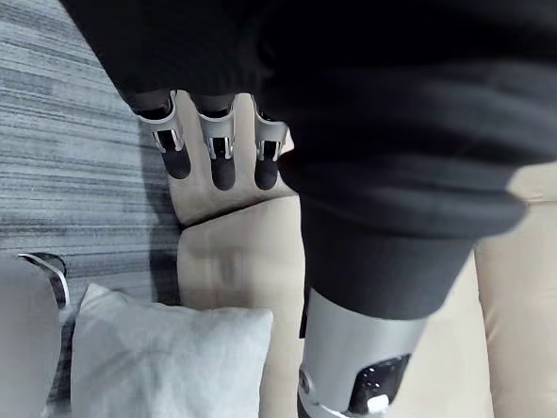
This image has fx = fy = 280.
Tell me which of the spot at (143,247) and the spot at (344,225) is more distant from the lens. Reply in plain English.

My answer is the spot at (143,247).

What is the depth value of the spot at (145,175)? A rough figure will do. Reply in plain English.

The depth is 58 cm.

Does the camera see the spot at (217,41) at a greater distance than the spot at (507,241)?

no

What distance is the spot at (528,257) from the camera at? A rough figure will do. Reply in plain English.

64 cm or so.

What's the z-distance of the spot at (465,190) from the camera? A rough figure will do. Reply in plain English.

Somewhere near 6 cm.

